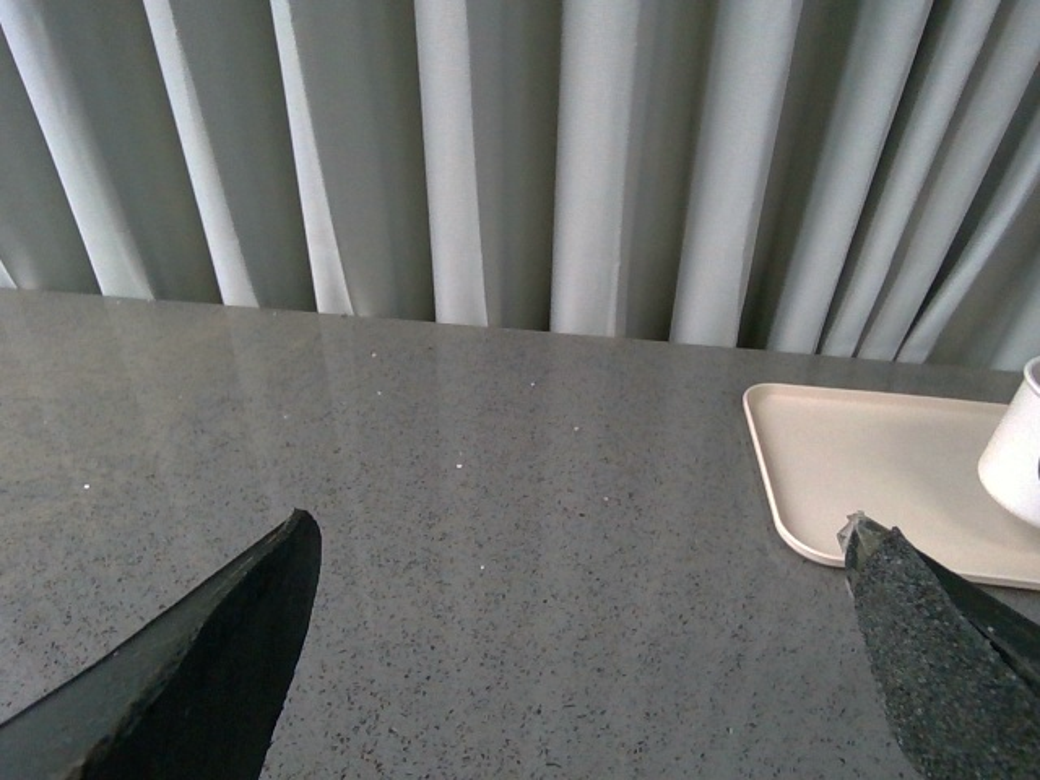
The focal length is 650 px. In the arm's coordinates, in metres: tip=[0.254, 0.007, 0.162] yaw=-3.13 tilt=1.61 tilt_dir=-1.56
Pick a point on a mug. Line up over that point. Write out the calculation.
Mug: at (1009, 463)
Spot straight below the gripper: below the image
Offset right in the image ≈ 0.301 m
Offset up in the image ≈ 0.252 m
Image right, in the arm's axes = (cos(yaw), sin(yaw)) = (cos(-3.13), sin(-3.13)) = (-1.000, -0.012)
Image up, in the arm's axes = (-sin(yaw), cos(yaw)) = (0.012, -1.000)
Move = offset right · image right + offset up · image up = 0.301 · (-1.000, -0.012) + 0.252 · (0.012, -1.000) = (-0.298, -0.256) m
Target = tip + move = (0.254, 0.007) + (-0.298, -0.256) = (-0.044, -0.249) m
Distance to move = √((-0.298)² + (-0.256)²) = 0.393 m
Already lined up (within 0.02 m)? 0.393 ≥ 0.02, so no
